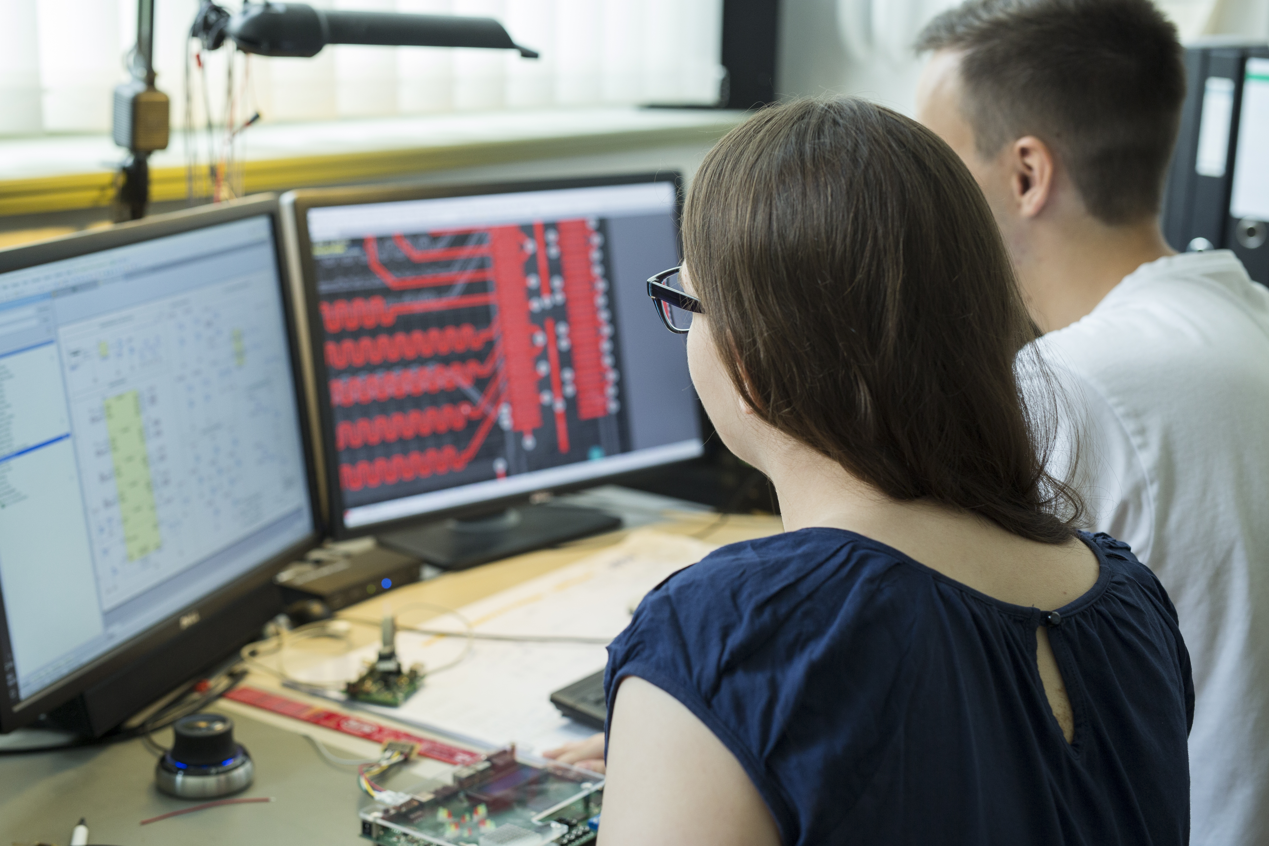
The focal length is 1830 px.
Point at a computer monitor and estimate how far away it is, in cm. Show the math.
Pixel: (487, 351)
Edge pixels: (320, 439), (678, 256)
Size in the image = sqrt((678 - 320)^2 + (439 - 256)^2) = 402 px
Actual size: about 47.0 cm
Depth = focal length * actual size / size in the image = 1830 * 47.0 / 402 = 214.0 cm
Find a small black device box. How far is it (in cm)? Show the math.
Pixel: (347, 577)
Edge pixels: (279, 587), (420, 566)
Size in the image = sqrt((420 - 279)^2 + (587 - 566)^2) = 143 px
Actual size: about 15.8 cm
Depth = focal length * actual size / size in the image = 1830 * 15.8 / 143 = 202.2 cm
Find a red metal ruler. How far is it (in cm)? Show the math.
Pixel: (352, 724)
Edge pixels: (225, 694), (478, 760)
Size in the image = sqrt((478 - 225)^2 + (760 - 694)^2) = 261 px
Actual size: about 25.1 cm
Depth = focal length * actual size / size in the image = 1830 * 25.1 / 261 = 176.0 cm
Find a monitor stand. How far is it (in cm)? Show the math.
Pixel: (498, 534)
Edge pixels: (381, 544), (619, 519)
Size in the image = sqrt((619 - 381)^2 + (544 - 519)^2) = 239 px
Actual size: about 29.1 cm
Depth = focal length * actual size / size in the image = 1830 * 29.1 / 239 = 222.8 cm
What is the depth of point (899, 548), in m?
1.336
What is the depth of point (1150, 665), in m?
1.417
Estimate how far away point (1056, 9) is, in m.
1.951
